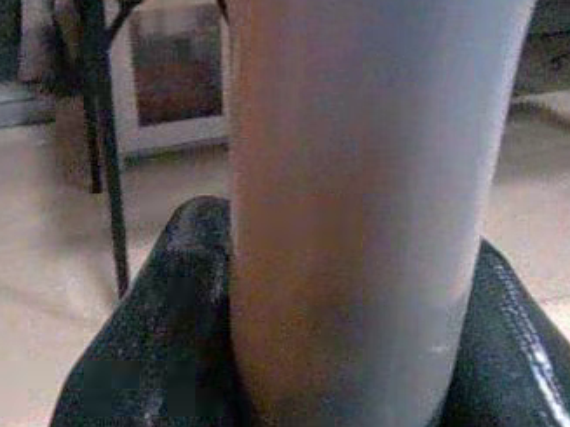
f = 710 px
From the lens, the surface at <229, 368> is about 62 millimetres away.
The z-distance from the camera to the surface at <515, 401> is 59 millimetres.
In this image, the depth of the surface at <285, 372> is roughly 59 millimetres.
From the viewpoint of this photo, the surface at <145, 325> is 63 millimetres away.
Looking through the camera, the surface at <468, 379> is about 63 millimetres away.
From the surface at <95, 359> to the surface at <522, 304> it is 39 millimetres.
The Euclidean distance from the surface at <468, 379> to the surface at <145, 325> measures 28 millimetres.
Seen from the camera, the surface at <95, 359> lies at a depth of 62 millimetres.
